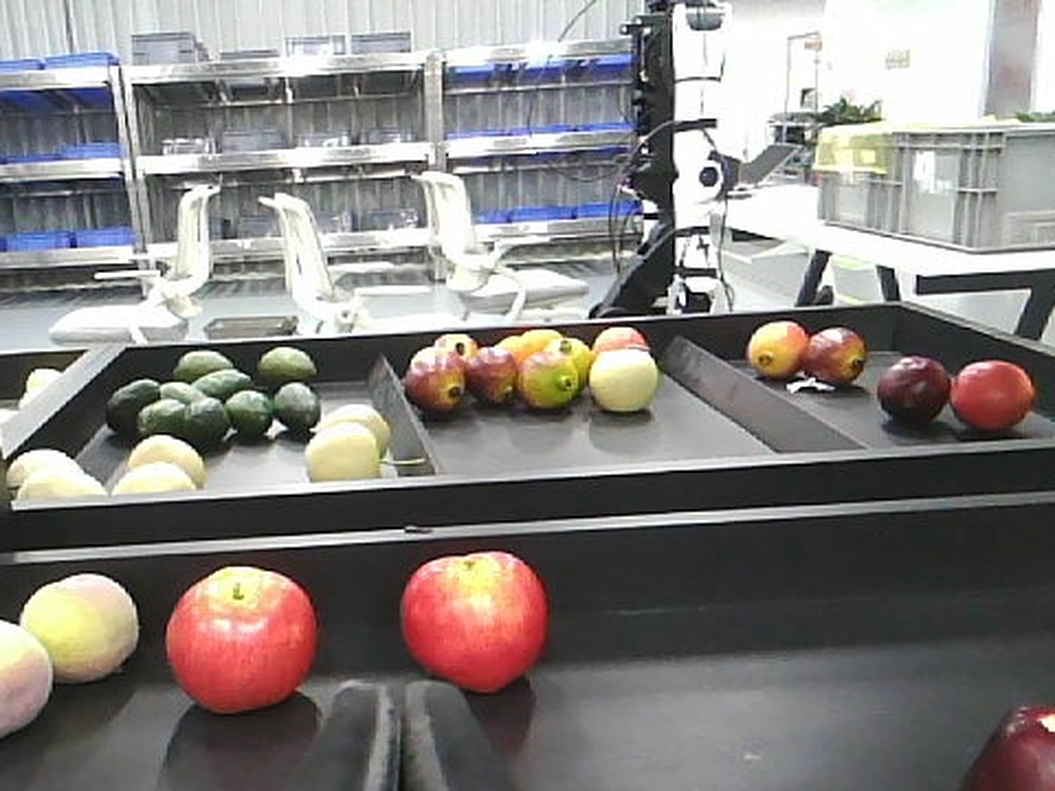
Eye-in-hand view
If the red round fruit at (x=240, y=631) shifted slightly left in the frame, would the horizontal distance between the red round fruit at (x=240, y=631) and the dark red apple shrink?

no

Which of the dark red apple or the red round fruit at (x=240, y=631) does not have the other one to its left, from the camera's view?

the red round fruit

